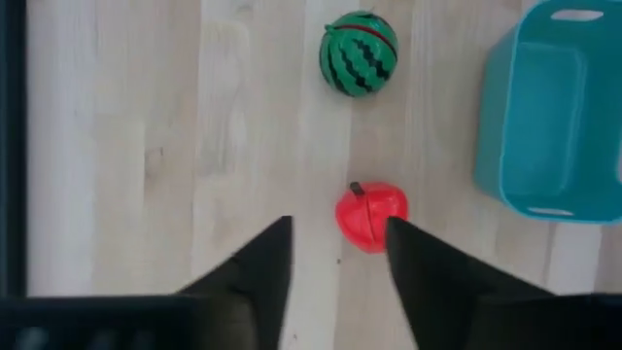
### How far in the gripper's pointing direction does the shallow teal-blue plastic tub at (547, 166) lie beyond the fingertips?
16.5 centimetres

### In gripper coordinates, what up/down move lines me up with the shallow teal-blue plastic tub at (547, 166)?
down 2.9 centimetres

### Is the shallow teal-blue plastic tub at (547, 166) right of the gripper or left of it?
right

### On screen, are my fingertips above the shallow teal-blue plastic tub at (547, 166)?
no

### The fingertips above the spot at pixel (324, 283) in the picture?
yes

